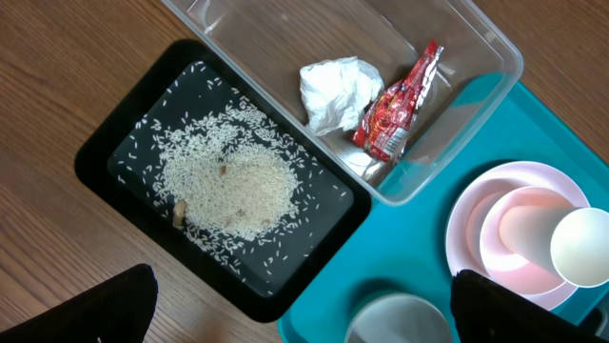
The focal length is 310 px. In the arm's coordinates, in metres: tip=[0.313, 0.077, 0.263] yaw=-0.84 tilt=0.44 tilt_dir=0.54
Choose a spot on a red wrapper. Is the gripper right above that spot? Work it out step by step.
Red wrapper: pixel (382, 133)
Going straight down, the gripper lands at: (284, 195)
Error right in the picture ≈ 0.102 m
Error up in the picture ≈ 0.070 m
Picture right, in the arm's axes = (cos(yaw), sin(yaw)) = (cos(-0.84), sin(-0.84)) = (0.667, -0.745)
Picture up, in the arm's axes = (-sin(yaw), cos(yaw)) = (0.745, 0.667)
Move = error right × picture right + error up × picture up = 0.102 × (0.667, -0.745) + 0.070 × (0.745, 0.667) = (0.120, -0.029) m
Goal = tip + move = (0.313, 0.077) + (0.120, -0.029) = (0.433, 0.048) m
Distance to move = √(0.120² + (-0.029)²) = 0.123 m
Lined up (within 0.02 m)? 0.123 ≥ 0.02, so no
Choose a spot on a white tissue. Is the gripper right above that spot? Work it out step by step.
White tissue: pixel (341, 82)
Going straight down, the gripper lands at: (284, 195)
Error right in the picture ≈ 0.054 m
Error up in the picture ≈ 0.119 m
Picture right, in the arm's axes = (cos(yaw), sin(yaw)) = (cos(-0.84), sin(-0.84)) = (0.667, -0.745)
Picture up, in the arm's axes = (-sin(yaw), cos(yaw)) = (0.745, 0.667)
Move = error right × picture right + error up × picture up = 0.054 × (0.667, -0.745) + 0.119 × (0.745, 0.667) = (0.125, 0.039) m
Goal = tip + move = (0.313, 0.077) + (0.125, 0.039) = (0.438, 0.116) m
Distance to move = √(0.125² + 0.039²) = 0.131 m
Lined up (within 0.02 m)? 0.131 ≥ 0.02, so no
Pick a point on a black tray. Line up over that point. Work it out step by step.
Black tray: pixel (263, 304)
Going straight down, the gripper lands at: (284, 195)
Error right in the picture ≈ -0.024 m
Error up in the picture ≈ -0.126 m
Picture right, in the arm's axes = (cos(yaw), sin(yaw)) = (cos(-0.84), sin(-0.84)) = (0.667, -0.745)
Picture up, in the arm's axes = (-sin(yaw), cos(yaw)) = (0.745, 0.667)
Move = error right × picture right + error up × picture up = -0.024 × (0.667, -0.745) + (-0.126) × (0.745, 0.667) = (-0.110, -0.066) m
Goal = tip + move = (0.313, 0.077) + (-0.110, -0.066) = (0.203, 0.011) m
Distance to move = √((-0.110)² + (-0.066)²) = 0.128 m
Lined up before the move (within 0.02 m)? 0.128 ≥ 0.02, so no
